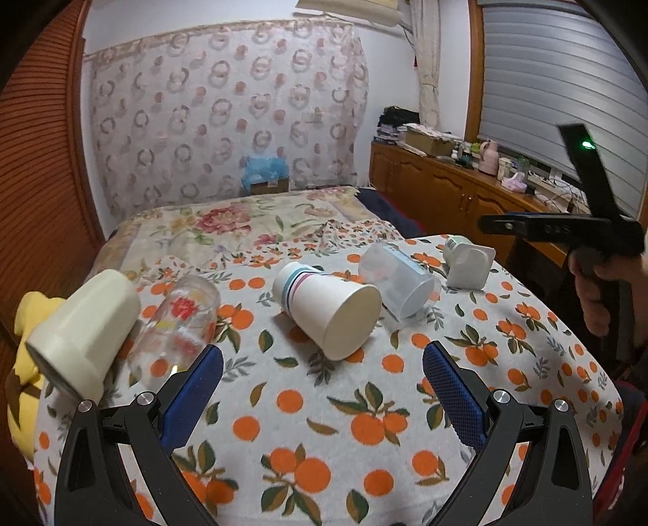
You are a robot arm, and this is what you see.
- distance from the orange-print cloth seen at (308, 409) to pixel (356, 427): 40 millimetres
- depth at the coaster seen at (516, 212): Not in frame
